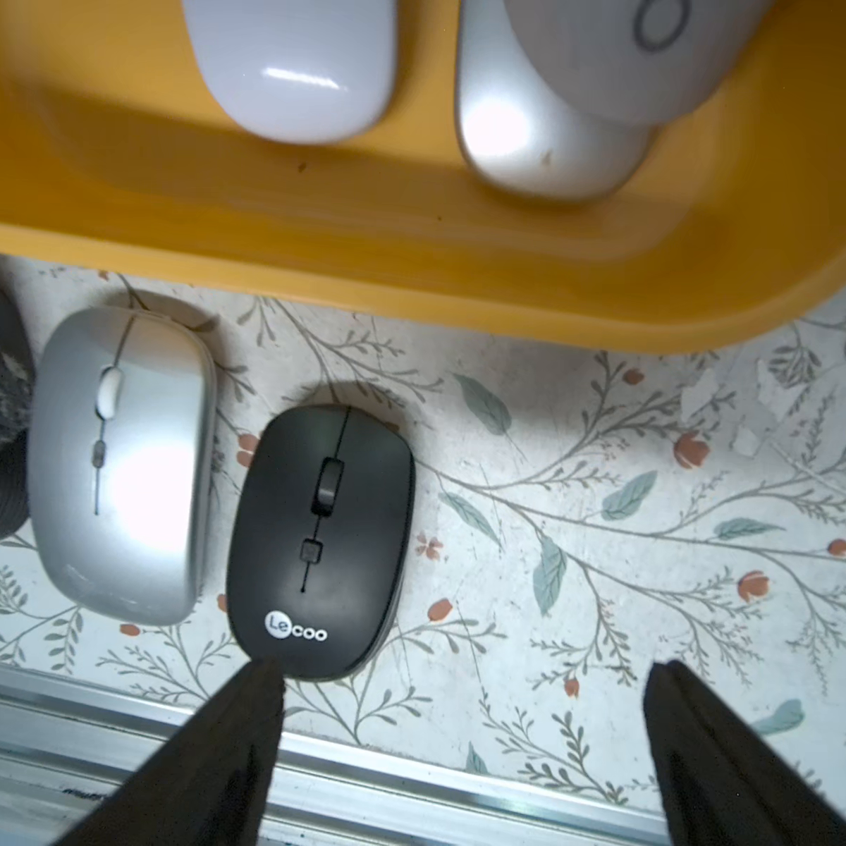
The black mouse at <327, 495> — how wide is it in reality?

~5.7 cm

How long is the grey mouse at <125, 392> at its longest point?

~10.7 cm

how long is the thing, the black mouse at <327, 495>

~8.9 cm

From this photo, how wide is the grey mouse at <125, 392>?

~5.7 cm

